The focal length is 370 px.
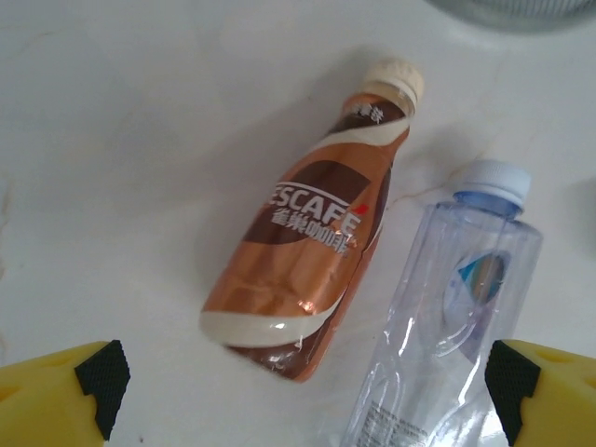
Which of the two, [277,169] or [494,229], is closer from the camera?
[494,229]

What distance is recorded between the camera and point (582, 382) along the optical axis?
6.8 centimetres

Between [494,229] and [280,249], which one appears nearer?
[280,249]

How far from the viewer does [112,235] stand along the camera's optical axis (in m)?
0.199

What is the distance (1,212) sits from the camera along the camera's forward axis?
19.6 centimetres

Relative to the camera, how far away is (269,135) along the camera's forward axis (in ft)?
0.685

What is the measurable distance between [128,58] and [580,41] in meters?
0.274

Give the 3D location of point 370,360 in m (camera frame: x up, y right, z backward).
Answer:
(-0.077, 0.040, -0.203)

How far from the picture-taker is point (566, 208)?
218 mm

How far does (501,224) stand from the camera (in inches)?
7.17

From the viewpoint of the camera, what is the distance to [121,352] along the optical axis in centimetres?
9.4

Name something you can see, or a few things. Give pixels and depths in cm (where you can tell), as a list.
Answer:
- clear blue-capped bottle (456, 317)
- brown-labelled bottle (312, 261): 14.6 cm

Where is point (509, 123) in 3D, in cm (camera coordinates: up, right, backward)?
(6.0, 12.8, -21.9)

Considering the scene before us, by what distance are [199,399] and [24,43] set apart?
22.0 cm

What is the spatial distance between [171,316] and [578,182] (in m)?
0.251

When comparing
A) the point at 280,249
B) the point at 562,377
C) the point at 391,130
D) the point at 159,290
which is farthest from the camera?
the point at 159,290

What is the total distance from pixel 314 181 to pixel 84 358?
106 millimetres

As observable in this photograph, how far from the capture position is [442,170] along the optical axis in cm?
21.4
